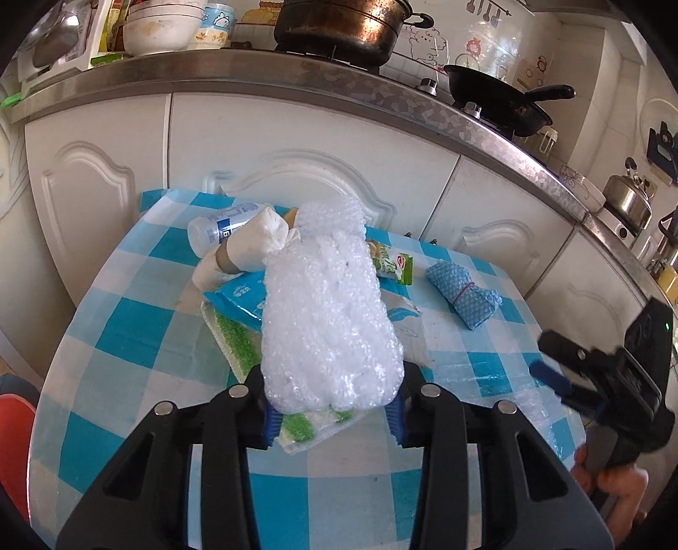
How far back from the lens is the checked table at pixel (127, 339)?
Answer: 14.6 cm
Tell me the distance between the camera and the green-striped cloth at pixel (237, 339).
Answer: 15.9 cm
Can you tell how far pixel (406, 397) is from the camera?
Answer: 7.8 cm
